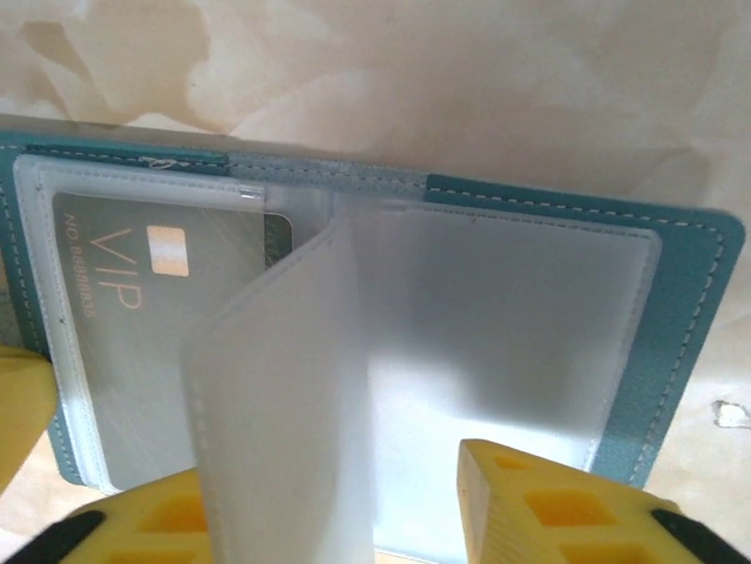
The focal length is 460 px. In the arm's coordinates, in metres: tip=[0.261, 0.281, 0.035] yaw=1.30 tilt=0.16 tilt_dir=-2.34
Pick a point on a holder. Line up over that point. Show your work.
Holder: pixel (692, 294)
Where the gripper would land: (391, 392)
Offset right in the picture ≈ 0.066 m
Offset up in the picture ≈ 0.029 m
Picture right, in the arm's axes = (cos(yaw), sin(yaw)) = (cos(1.30), sin(1.30)) = (0.267, 0.964)
Picture up, in the arm's axes = (-sin(yaw), cos(yaw)) = (-0.964, 0.267)
Move = offset right · picture right + offset up · picture up = 0.066 · (0.267, 0.964) + 0.029 · (-0.964, 0.267) = (-0.010, 0.071) m
Target = tip + move = (0.261, 0.281) + (-0.010, 0.071) = (0.251, 0.352) m
Distance to move = √((-0.010)² + 0.071²) = 0.072 m
Lined up to begin with (within 0.02 m)? 0.072 ≥ 0.02, so no
